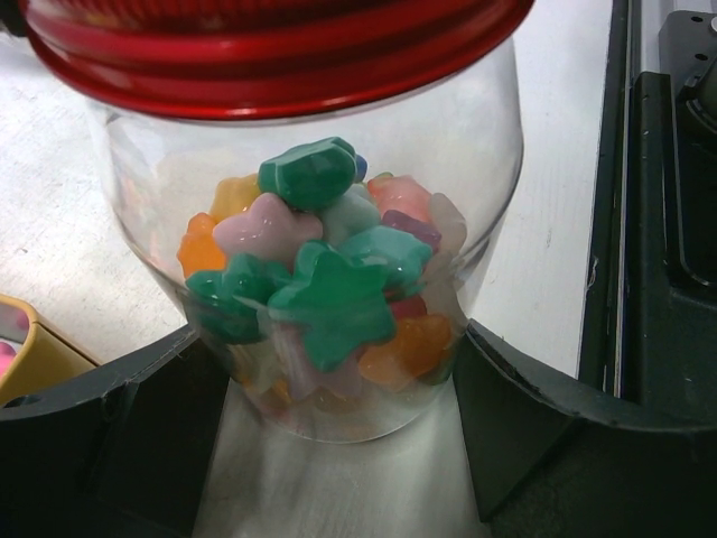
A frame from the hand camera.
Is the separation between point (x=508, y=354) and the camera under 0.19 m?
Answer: Yes
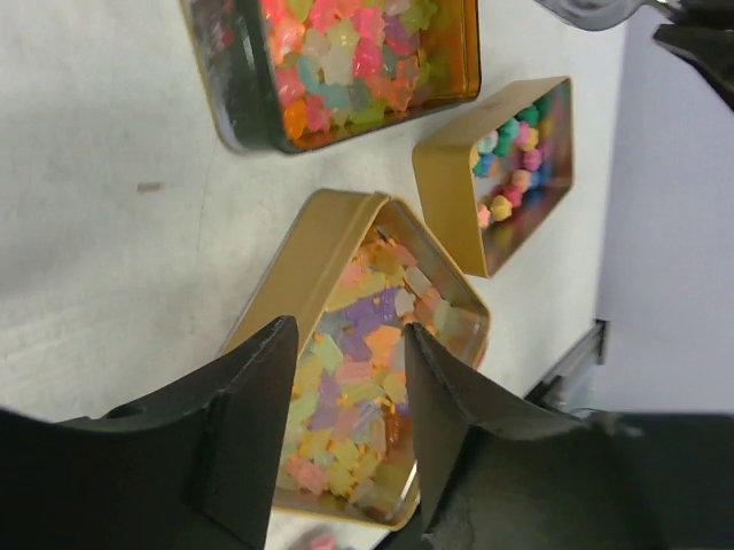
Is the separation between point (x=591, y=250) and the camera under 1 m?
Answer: Yes
